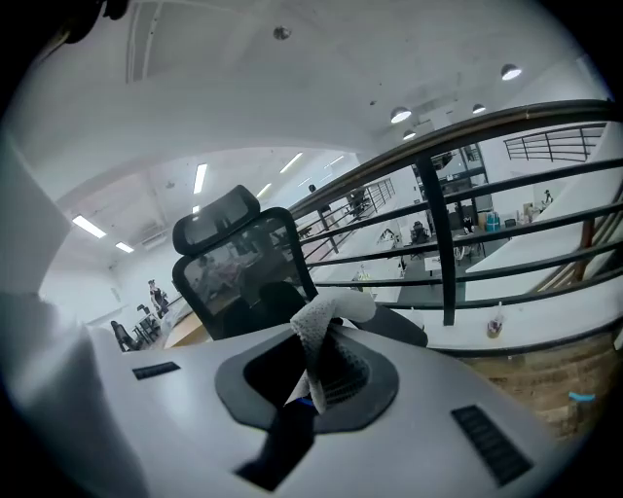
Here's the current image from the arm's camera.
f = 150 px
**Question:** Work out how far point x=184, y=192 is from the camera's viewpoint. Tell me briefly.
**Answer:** It's roughly 284 centimeters from the lens.

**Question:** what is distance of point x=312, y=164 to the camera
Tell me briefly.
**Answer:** Somewhere near 479 centimeters.

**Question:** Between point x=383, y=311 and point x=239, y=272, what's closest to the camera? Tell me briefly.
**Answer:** Closer: point x=383, y=311

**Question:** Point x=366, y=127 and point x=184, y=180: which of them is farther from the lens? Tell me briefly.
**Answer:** Point x=366, y=127, I'd say.

